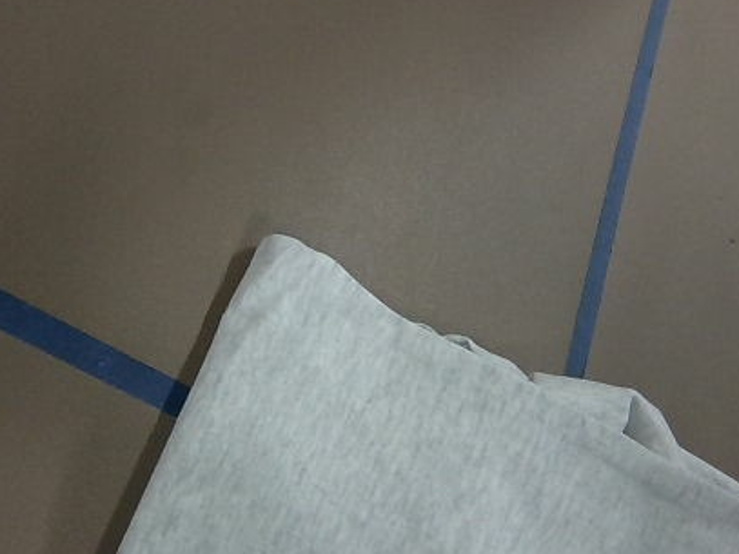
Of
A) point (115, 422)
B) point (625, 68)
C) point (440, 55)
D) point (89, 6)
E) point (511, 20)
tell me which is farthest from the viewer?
point (625, 68)

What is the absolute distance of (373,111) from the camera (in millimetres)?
313

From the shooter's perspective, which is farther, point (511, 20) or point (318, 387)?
point (511, 20)

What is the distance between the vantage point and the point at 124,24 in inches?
10.56

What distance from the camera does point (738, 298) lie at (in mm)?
399

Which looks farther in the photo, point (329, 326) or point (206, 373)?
point (329, 326)

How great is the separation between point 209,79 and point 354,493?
14.4 centimetres

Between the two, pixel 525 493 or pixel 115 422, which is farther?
pixel 525 493

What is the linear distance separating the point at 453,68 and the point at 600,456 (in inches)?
6.34

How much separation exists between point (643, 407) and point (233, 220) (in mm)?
182

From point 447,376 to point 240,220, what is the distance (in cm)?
9.1

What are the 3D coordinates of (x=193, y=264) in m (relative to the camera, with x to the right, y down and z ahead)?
(-0.055, -0.004, 0.261)

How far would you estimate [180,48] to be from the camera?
0.277 meters

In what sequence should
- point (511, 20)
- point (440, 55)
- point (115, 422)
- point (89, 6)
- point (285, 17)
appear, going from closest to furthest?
point (115, 422), point (89, 6), point (285, 17), point (440, 55), point (511, 20)

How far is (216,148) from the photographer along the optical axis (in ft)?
0.902

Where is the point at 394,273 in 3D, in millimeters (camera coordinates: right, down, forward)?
(9, -1, 301)

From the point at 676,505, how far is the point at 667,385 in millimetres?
49

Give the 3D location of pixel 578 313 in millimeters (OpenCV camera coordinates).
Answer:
(83, 14, 344)

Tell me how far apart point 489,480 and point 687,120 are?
214mm

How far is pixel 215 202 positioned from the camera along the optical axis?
10.63 inches

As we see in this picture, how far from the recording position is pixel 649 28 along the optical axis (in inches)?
16.27

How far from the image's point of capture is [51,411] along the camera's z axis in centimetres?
22.8

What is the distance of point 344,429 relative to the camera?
27.5 cm
